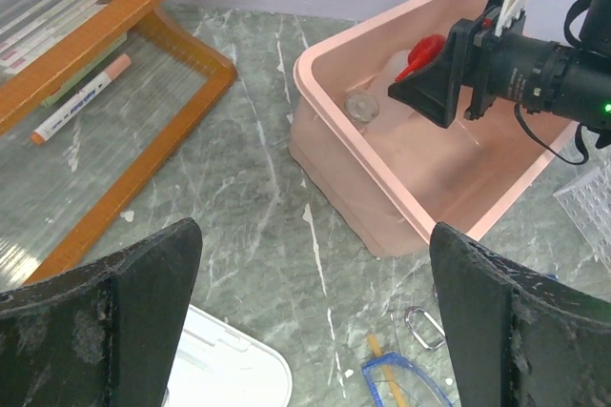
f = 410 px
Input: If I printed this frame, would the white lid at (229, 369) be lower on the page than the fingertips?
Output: Yep.
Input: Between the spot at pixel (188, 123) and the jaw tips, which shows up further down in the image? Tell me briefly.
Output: The jaw tips are further down in the image.
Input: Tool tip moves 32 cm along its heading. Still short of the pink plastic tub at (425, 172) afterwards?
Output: nope
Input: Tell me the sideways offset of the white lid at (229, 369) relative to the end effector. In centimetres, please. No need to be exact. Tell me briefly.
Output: About 8 cm left.
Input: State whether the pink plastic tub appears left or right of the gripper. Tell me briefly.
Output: Easy: right.
